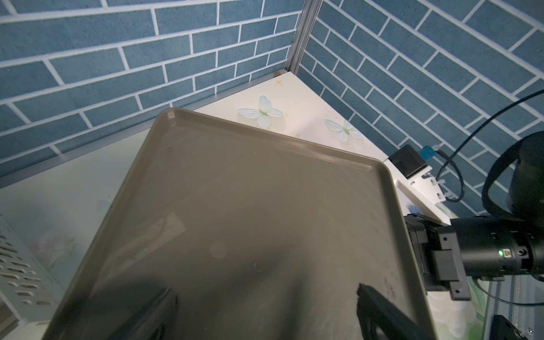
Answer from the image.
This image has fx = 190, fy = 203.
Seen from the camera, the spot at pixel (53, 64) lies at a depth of 253 millimetres.
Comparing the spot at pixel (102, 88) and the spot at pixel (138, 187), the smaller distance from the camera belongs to the spot at pixel (138, 187).
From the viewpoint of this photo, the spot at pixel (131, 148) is 348 millimetres away.
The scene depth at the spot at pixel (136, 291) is 97 millimetres.
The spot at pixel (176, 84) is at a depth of 395 millimetres.
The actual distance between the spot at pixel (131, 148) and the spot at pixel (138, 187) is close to 288 millimetres.
